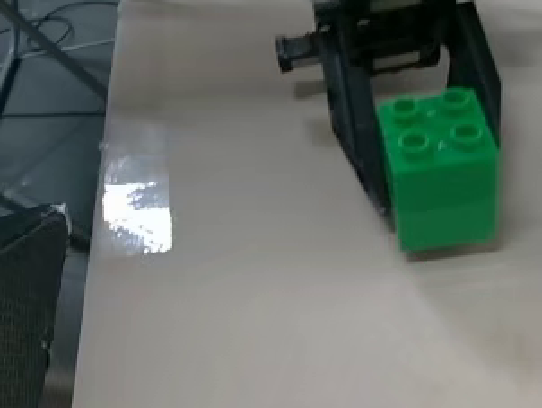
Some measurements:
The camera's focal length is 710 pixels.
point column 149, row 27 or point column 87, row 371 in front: Point column 87, row 371
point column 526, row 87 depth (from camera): 287 millimeters
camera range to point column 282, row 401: 215 millimeters
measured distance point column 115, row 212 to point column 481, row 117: 140 millimeters
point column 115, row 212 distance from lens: 275 millimeters
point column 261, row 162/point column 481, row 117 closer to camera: Point column 481, row 117
